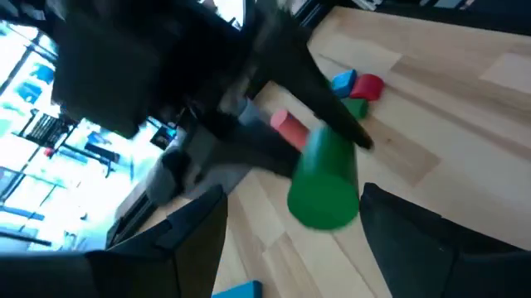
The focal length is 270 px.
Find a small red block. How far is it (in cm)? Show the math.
Position in the image: (367, 88)
Opposite edges: (355, 83), (381, 93)
Size in pixels = √((381 - 355)² + (93 - 83)²) = 28 px
Real size ≈ 3.4 cm
Depth = focal length · real size / size in pixels = 270 · 3.4 / 28 = 32.8 cm
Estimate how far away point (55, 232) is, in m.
3.279
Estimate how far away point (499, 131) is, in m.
0.231
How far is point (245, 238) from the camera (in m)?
0.377
